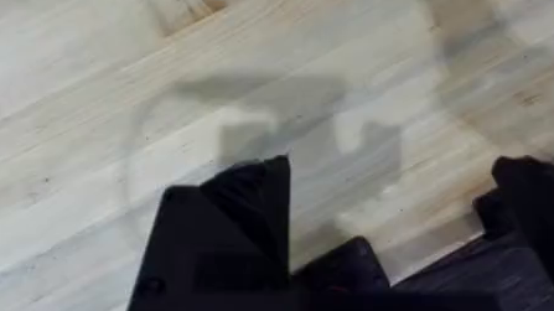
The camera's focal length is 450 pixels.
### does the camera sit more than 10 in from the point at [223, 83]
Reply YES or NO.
YES

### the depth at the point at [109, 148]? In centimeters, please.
Roughly 47.9 cm.

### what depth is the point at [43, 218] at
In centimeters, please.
I'd estimate 48.1 cm.

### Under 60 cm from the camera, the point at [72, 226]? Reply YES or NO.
YES

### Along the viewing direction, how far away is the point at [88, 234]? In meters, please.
Its depth is about 0.486 m.

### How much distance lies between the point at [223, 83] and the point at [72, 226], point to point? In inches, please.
Somewhere around 8.6 in.

